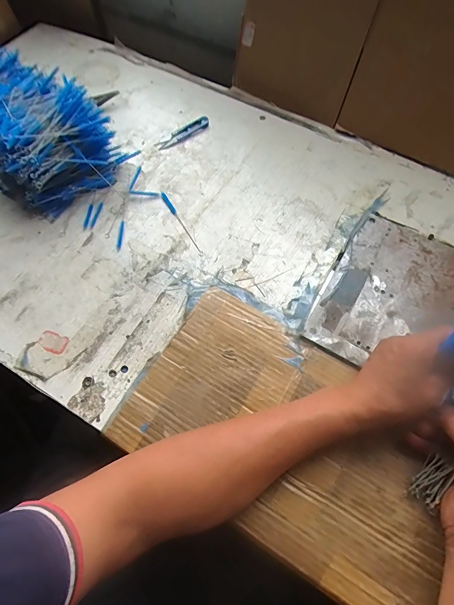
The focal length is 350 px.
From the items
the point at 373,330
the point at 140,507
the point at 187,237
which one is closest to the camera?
the point at 140,507

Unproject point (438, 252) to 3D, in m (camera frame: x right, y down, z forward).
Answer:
(0.295, -0.069, 0.491)

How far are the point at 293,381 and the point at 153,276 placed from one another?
0.23m

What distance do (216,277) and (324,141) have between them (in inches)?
13.06

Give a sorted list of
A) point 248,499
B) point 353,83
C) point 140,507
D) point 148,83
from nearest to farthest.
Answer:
point 140,507 < point 248,499 < point 353,83 < point 148,83

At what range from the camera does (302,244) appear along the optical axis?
509mm

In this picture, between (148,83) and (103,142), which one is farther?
(148,83)

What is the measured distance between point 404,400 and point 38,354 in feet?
1.35

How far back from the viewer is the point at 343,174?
1.893 feet

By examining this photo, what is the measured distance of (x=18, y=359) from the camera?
42.9 cm

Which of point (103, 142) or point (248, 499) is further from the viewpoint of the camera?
point (103, 142)

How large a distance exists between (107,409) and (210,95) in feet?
1.92

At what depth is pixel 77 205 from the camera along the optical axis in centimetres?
52.9

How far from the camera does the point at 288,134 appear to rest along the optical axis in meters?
0.61

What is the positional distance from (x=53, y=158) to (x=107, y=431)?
0.36 metres

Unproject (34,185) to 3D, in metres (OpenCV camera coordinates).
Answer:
(-0.263, -0.160, 0.482)

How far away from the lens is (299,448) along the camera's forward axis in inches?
13.43

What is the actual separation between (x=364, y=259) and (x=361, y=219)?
7.4 cm

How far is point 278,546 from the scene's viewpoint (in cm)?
34.4

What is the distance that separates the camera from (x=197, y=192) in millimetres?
557

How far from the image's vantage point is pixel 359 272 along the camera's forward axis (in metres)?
0.47

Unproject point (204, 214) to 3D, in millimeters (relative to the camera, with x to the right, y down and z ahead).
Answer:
(-35, -133, 532)

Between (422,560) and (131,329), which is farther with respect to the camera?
(131,329)
